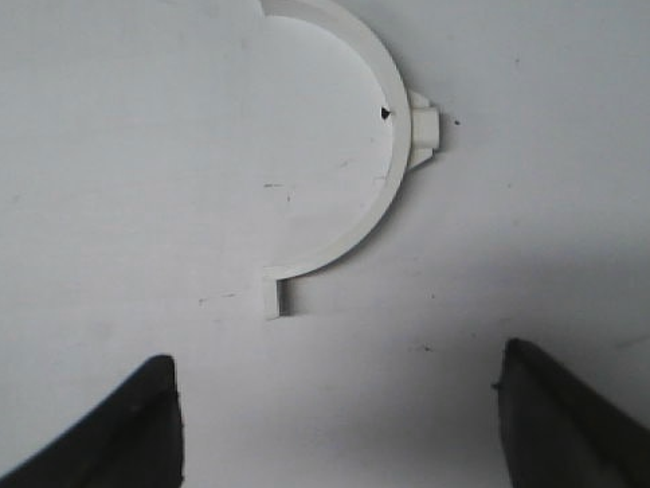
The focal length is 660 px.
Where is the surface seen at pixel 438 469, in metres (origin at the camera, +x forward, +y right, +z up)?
(0.276, 0.047, -0.092)

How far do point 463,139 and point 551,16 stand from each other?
0.218 feet

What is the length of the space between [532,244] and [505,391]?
0.585 feet

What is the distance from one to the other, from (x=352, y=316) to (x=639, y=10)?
0.599 feet

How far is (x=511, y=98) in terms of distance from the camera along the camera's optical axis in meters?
0.284

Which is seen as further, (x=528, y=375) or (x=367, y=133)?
(x=367, y=133)

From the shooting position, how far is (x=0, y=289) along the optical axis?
288 millimetres

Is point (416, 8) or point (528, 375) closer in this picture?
point (528, 375)

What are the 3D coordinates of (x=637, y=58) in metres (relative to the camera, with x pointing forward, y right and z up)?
(0.284, 0.135, 0.080)

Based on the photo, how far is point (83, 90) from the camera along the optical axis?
0.292m

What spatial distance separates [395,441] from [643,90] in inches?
7.19

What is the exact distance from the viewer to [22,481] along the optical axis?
77 millimetres

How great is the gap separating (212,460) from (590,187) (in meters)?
0.195

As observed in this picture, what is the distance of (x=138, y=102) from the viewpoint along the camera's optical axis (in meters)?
0.291

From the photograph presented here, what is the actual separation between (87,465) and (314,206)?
0.210 meters

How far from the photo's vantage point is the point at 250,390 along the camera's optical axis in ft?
0.921

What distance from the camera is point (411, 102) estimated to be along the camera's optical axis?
0.285m

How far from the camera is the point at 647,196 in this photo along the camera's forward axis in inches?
10.99

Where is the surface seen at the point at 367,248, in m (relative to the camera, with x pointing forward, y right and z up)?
(0.283, 0.018, -0.002)

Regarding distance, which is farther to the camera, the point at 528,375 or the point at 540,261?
the point at 540,261

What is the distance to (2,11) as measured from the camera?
11.64 inches
